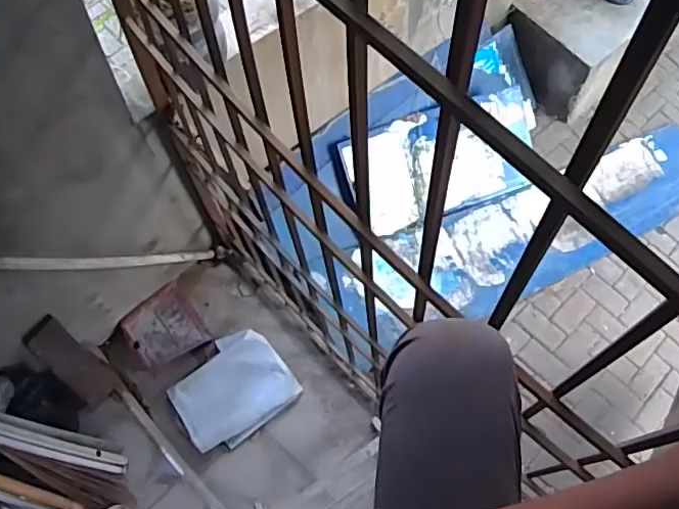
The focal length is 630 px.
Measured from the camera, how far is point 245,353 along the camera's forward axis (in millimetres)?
1950

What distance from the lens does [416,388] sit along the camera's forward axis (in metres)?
0.589

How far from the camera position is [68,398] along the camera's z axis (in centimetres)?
172.9

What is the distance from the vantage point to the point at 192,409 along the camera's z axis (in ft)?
6.264

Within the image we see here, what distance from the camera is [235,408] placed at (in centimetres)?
191.7

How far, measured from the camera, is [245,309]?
2.113m

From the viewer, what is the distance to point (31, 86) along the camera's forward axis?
114.9 centimetres

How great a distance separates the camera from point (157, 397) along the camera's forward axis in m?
1.986
